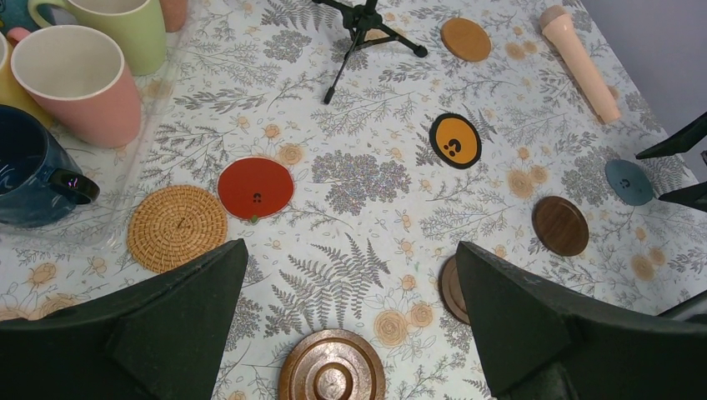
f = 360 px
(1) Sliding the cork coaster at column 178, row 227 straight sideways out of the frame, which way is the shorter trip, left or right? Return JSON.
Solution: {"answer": "left"}
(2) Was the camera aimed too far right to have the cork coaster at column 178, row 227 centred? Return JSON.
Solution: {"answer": "yes"}
